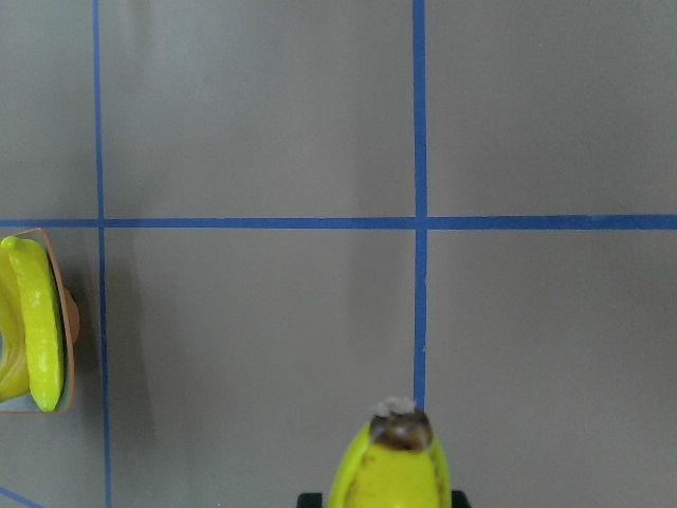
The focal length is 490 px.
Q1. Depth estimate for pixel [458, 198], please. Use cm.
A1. 37.9 cm.

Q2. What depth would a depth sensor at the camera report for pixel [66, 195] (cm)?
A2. 61.4 cm.

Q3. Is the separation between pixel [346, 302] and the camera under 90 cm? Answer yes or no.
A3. Yes.

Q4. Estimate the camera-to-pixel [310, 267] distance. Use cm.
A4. 44.6 cm.

